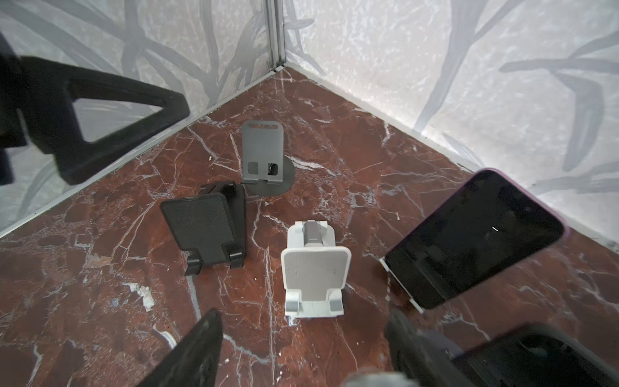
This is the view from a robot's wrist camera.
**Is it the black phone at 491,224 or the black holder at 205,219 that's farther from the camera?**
the black holder

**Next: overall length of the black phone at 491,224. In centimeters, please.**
about 14.6 centimetres

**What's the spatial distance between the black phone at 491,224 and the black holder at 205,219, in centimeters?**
about 27.7 centimetres

